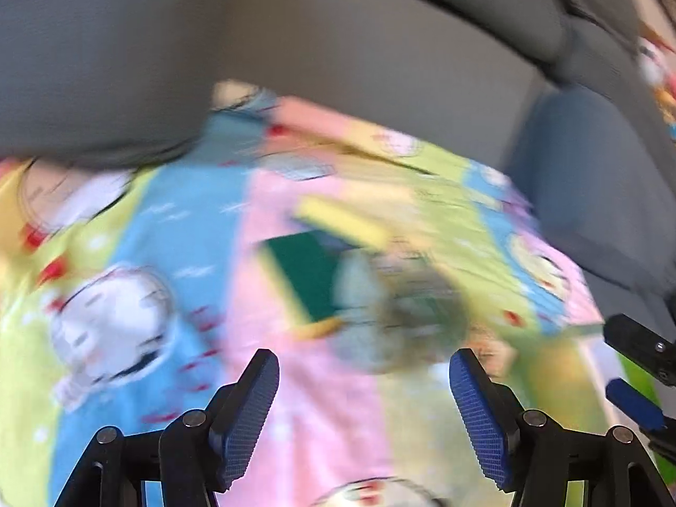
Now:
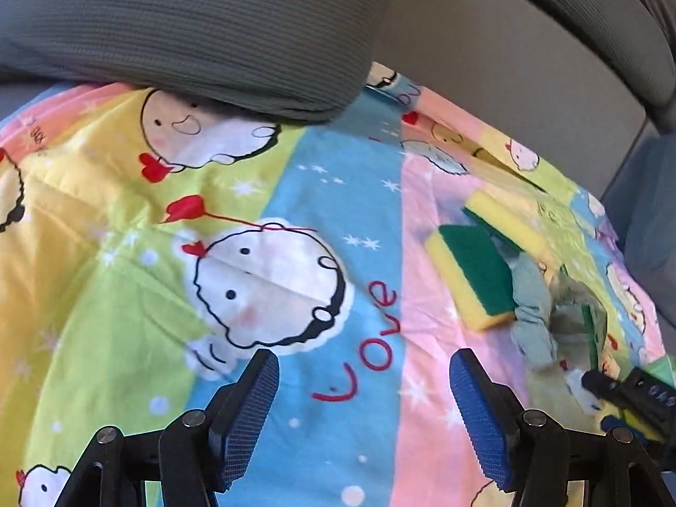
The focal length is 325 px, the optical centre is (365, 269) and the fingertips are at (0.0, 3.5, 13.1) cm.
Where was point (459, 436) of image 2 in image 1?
[289, 448]
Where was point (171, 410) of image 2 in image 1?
[48, 439]
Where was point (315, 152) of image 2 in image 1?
[162, 192]
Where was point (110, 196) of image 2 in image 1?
[0, 271]
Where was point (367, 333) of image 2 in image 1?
[187, 358]
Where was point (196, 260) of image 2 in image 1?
[58, 315]
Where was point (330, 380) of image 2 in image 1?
[155, 404]
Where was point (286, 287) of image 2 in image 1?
[119, 327]
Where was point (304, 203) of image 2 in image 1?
[147, 243]
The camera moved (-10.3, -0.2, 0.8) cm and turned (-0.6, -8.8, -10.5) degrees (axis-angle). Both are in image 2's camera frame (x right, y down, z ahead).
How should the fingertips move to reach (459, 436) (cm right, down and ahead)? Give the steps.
Same point in image 1: (289, 448)
Lens distortion: too large to triangulate
Depth by eye ≈ 18.6 cm
Right of the camera ≈ 6.2 cm
Down from the camera ≈ 10.8 cm
Offset = (right, down, depth) - fingertips = (6.2, 10.8, 18.6) - (0.0, 3.5, 13.1) = (6.2, 7.3, 5.5) cm
Between the fingers? no
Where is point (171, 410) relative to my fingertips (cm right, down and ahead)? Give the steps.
Same point in image 1: (48, 439)
Lens distortion: too large to triangulate
Depth by eye ≈ 13.5 cm
Right of the camera ≈ -10.0 cm
Down from the camera ≈ 7.3 cm
Offset = (right, down, depth) - fingertips = (-10.0, 7.3, 13.5) - (0.0, 3.5, 13.1) = (-10.0, 3.8, 0.4) cm
Between the fingers? no
